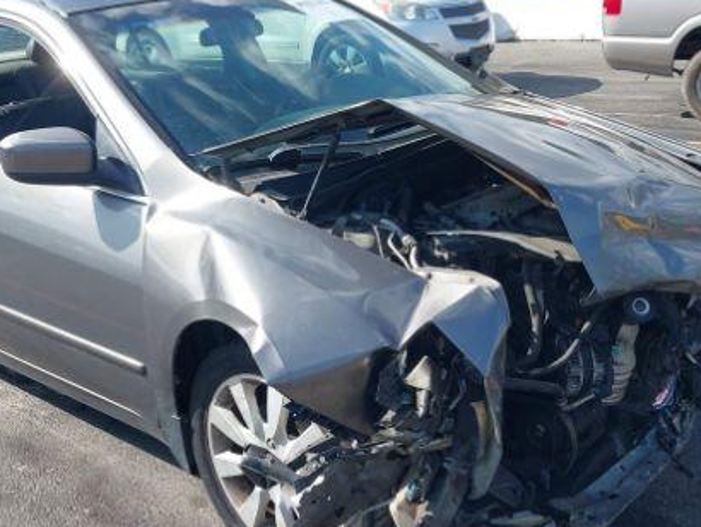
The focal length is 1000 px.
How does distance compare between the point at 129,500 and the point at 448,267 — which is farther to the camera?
the point at 129,500

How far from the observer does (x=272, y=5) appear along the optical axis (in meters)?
4.31

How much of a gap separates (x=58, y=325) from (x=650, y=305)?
2.07m

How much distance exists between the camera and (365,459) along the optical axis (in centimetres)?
272

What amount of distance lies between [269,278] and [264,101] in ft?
3.70

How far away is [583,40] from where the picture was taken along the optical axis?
17218mm

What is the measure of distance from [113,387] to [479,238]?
145cm

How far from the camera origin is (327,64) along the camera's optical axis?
163 inches

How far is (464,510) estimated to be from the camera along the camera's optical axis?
2.73m

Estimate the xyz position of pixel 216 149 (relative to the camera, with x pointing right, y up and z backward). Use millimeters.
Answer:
(-458, 388, -3382)

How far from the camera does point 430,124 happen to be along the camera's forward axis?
10.1 feet

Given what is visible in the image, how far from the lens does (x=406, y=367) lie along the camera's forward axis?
2.67m

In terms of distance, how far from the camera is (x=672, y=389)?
2940mm

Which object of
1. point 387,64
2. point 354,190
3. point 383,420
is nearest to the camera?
point 383,420

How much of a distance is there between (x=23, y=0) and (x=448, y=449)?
2476 millimetres

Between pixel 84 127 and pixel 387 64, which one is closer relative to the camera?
pixel 84 127

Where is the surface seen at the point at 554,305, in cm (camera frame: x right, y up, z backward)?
(58, -12, -288)

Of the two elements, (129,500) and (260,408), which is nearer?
(260,408)

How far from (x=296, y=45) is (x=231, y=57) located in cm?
39

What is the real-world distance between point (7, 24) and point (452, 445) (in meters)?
2.48

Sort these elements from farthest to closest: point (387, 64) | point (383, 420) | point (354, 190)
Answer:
point (387, 64), point (354, 190), point (383, 420)

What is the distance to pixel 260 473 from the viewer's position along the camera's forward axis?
9.77 feet

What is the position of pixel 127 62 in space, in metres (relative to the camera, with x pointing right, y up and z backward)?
(-0.82, 0.74, -3.61)
